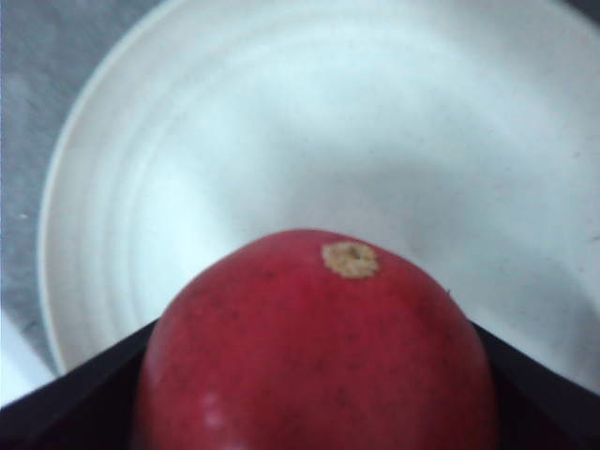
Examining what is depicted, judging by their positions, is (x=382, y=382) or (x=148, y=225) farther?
(x=148, y=225)

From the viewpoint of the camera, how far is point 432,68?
131mm

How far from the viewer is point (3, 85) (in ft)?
0.577

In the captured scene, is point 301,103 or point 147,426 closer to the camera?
point 147,426

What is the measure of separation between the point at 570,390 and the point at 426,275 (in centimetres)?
3.4

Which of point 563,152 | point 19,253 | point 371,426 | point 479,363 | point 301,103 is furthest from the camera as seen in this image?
point 19,253

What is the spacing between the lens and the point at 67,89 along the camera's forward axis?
0.168 metres

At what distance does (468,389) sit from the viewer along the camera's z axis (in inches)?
3.07

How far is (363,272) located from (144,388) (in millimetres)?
47

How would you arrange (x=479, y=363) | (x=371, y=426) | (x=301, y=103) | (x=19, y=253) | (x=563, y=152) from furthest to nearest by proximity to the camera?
(x=19, y=253) → (x=301, y=103) → (x=563, y=152) → (x=479, y=363) → (x=371, y=426)

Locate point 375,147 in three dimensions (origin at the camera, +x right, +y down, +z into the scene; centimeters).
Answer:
(2.2, -2.5, 14.1)

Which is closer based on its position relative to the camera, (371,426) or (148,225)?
(371,426)

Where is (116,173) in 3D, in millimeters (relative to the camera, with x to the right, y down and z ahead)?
(-68, -18, 150)

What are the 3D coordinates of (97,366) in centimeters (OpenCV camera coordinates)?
(-4.5, 3.0, 9.0)

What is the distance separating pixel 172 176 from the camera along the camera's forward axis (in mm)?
154

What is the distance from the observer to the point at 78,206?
0.152 meters

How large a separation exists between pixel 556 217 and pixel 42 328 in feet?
0.682

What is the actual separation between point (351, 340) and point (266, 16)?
10.9cm

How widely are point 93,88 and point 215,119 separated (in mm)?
40

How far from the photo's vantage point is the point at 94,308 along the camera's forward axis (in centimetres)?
16.0

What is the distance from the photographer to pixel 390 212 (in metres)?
0.143

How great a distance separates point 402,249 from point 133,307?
4.05 inches

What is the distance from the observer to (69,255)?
0.156 metres
